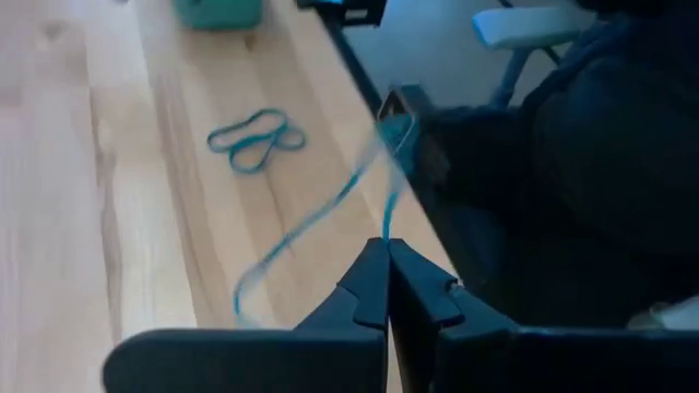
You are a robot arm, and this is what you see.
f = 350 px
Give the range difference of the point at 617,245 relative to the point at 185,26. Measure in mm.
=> 230
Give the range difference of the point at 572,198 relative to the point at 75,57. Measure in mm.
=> 297
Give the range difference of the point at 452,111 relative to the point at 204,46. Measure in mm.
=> 434
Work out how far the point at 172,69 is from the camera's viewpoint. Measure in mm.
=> 326
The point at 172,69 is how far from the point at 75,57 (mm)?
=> 81
